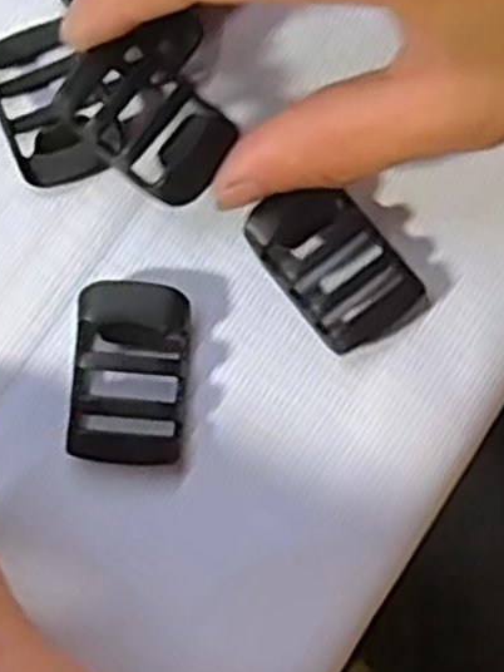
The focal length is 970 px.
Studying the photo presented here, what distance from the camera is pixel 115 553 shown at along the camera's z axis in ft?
0.701

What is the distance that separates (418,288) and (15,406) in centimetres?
9.3

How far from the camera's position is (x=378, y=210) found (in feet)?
0.737

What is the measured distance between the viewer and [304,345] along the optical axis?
0.221m

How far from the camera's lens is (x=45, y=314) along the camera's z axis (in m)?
0.217

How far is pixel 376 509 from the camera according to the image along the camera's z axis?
0.717 feet

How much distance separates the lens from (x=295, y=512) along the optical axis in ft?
0.712

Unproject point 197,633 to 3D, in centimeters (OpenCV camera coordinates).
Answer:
(-1.2, 6.2, 21.3)

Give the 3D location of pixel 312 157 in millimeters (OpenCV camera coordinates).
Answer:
(12, -36, 194)

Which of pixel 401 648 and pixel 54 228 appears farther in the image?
pixel 401 648

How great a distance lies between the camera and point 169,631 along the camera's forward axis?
213 millimetres

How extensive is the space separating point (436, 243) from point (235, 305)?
0.158 feet

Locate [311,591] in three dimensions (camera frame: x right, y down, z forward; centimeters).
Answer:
(1.2, 5.3, 21.5)

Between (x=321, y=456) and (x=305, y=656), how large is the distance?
40 mm

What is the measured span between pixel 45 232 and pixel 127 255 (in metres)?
0.020

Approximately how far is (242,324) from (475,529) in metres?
0.214

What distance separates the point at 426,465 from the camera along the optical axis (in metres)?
0.221

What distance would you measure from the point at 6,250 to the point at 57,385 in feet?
0.109

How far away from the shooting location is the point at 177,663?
8.33 inches

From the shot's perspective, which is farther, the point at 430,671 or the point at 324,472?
the point at 430,671

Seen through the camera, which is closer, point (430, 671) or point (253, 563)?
point (253, 563)
